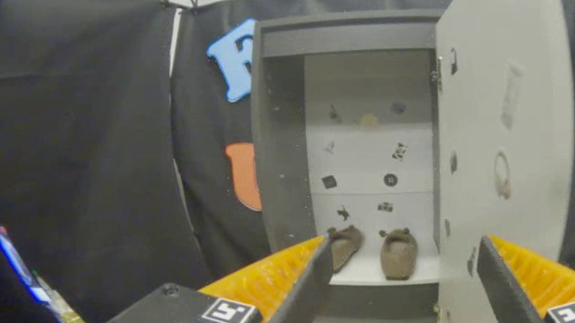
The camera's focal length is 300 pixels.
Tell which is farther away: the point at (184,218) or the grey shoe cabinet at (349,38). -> The point at (184,218)
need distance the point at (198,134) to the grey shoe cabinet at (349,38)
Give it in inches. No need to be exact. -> Roughly 35 inches
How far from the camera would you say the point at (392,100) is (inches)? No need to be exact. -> Roughly 30 inches
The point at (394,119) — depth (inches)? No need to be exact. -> Roughly 30 inches
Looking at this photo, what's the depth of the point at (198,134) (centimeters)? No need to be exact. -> Roughly 123 centimeters
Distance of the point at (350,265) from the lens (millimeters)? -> Roughly 690 millimeters
